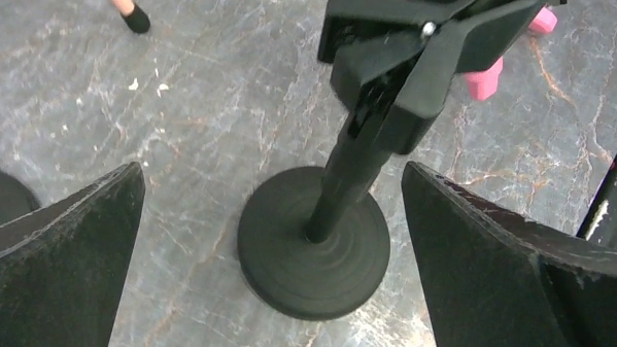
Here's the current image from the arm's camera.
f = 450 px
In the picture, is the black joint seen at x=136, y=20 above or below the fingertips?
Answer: above
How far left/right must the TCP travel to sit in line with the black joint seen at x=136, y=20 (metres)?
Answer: 0.123 m left
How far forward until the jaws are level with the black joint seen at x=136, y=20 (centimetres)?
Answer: 23.8 cm
